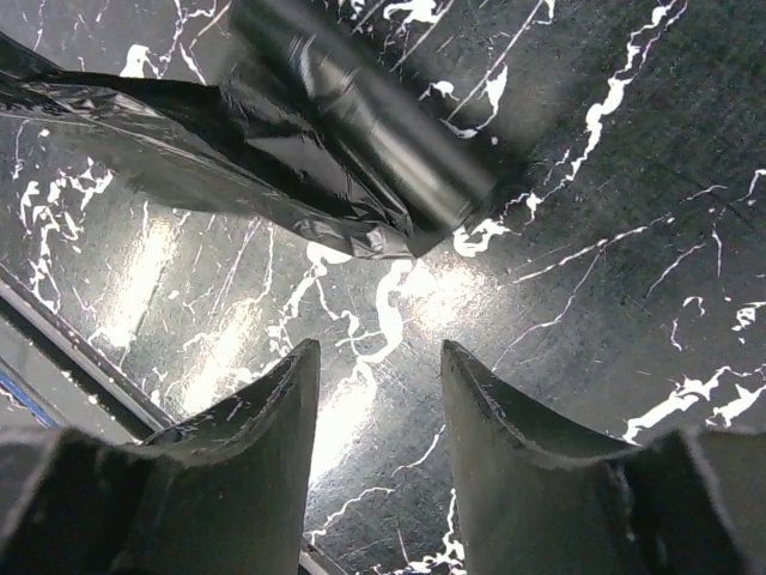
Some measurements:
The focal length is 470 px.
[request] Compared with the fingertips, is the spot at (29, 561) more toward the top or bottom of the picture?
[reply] Bottom
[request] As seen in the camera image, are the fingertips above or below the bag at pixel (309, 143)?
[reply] Below
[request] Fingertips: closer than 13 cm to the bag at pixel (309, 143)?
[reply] Yes
